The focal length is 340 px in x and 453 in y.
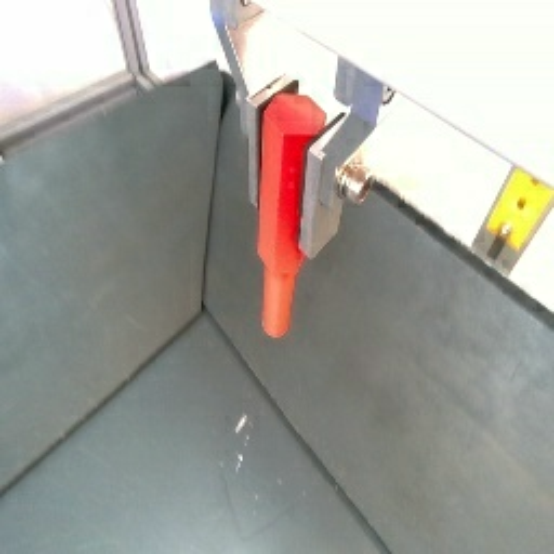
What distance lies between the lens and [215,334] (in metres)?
0.43

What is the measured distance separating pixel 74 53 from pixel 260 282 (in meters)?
0.63

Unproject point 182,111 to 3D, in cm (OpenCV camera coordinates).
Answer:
(-10.7, -15.4, 41.3)

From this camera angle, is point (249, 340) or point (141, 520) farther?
point (249, 340)

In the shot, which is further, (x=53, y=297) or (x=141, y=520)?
(x=53, y=297)

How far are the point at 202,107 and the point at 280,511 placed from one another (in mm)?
360

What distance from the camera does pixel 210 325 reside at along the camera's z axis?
0.43 metres

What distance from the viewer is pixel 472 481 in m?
0.28

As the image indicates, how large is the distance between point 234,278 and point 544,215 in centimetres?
30.9

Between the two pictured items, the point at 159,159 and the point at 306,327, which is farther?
the point at 159,159

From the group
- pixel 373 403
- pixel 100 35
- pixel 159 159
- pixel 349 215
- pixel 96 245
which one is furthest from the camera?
pixel 100 35

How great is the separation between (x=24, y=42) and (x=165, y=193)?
501 mm

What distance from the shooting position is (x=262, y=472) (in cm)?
34.9

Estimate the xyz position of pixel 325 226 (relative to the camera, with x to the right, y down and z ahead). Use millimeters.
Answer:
(22, -16, 136)

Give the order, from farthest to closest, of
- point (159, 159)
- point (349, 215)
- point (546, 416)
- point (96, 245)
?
1. point (159, 159)
2. point (96, 245)
3. point (349, 215)
4. point (546, 416)

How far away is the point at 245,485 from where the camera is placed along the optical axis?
13.48 inches

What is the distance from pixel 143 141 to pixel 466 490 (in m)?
0.42

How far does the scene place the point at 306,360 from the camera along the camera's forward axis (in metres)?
0.36

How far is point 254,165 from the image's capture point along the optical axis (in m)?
0.14

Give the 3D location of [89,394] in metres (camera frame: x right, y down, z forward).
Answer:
(-0.198, 0.095, 0.368)

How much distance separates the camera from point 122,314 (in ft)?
1.26

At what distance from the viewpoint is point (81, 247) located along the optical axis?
0.36 m

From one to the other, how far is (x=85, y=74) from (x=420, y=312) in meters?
0.79
